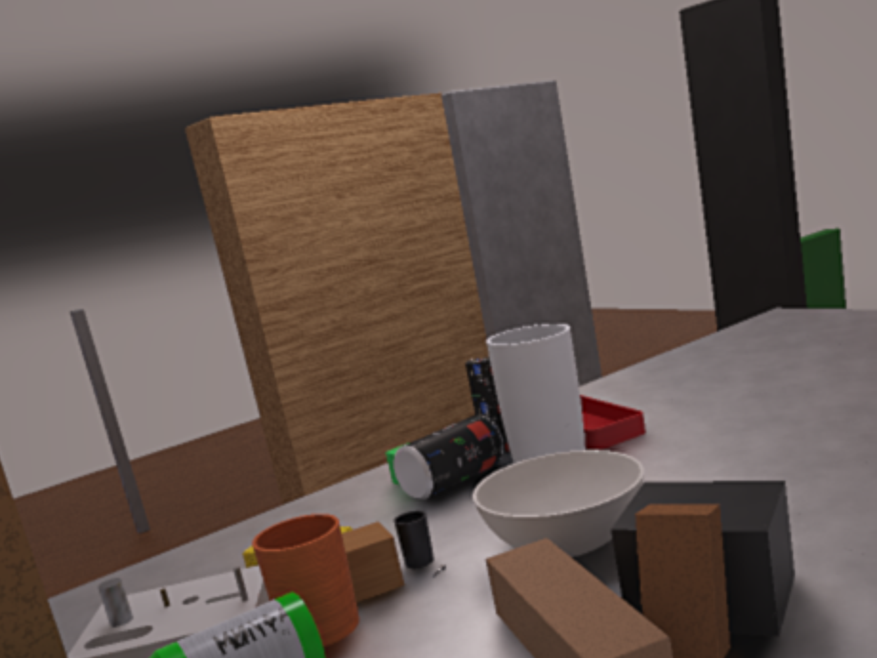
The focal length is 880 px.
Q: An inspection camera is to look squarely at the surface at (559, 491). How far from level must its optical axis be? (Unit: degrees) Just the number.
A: 35
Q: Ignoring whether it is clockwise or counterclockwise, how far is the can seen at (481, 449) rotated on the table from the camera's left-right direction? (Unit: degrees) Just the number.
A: 40
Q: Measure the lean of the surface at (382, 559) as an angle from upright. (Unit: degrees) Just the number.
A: 0
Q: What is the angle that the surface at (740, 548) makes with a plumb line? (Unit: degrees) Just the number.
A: 0
